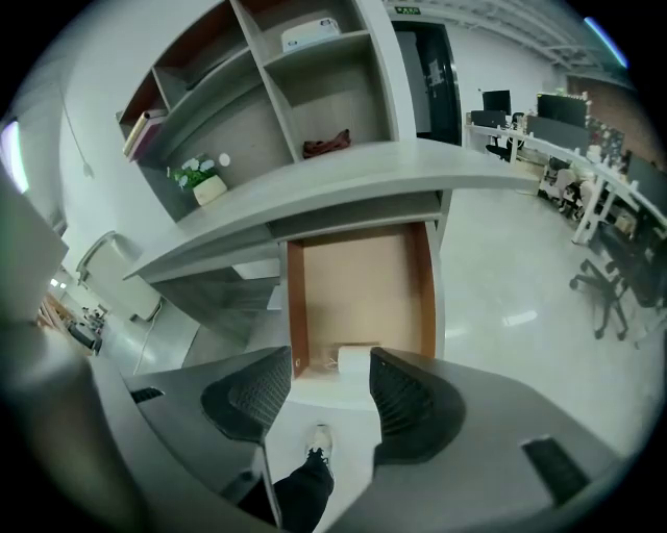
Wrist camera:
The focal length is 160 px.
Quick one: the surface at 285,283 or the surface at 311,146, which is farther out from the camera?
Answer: surface at 311,146
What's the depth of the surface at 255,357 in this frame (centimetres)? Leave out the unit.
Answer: 7.1
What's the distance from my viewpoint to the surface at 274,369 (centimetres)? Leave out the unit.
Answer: 7.6
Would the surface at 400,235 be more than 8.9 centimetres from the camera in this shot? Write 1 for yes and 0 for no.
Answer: 1
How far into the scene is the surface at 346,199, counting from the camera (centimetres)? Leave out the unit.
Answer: 12.5
